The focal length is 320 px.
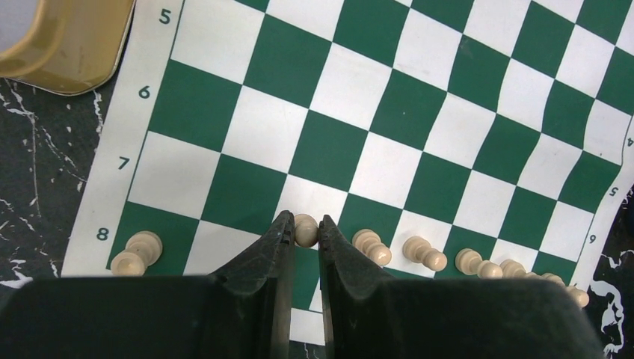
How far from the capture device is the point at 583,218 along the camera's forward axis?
0.23 meters

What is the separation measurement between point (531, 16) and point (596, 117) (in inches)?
3.38

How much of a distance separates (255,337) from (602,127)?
276mm

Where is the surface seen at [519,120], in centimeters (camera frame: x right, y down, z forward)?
(13.3, -4.0, 20.5)

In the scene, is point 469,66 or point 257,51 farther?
point 469,66

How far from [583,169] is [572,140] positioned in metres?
0.02

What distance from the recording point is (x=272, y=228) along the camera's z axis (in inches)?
4.77

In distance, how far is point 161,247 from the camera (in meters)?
0.17

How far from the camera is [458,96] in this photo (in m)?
0.19

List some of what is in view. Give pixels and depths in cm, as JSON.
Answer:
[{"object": "glossy gold metal tin", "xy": [60, 41], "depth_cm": 10.9}, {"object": "small round-headed tan pawn", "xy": [304, 228], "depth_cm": 14.9}]

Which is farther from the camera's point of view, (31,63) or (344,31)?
(344,31)

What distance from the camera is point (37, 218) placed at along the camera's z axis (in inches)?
6.09

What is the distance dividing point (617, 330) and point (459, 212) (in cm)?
18.2

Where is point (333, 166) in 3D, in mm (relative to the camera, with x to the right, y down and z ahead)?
(13, -9, 183)

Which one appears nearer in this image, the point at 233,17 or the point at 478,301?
the point at 478,301

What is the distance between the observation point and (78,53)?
0.12 m

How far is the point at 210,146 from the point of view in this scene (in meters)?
0.17

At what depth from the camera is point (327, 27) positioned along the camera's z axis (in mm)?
172
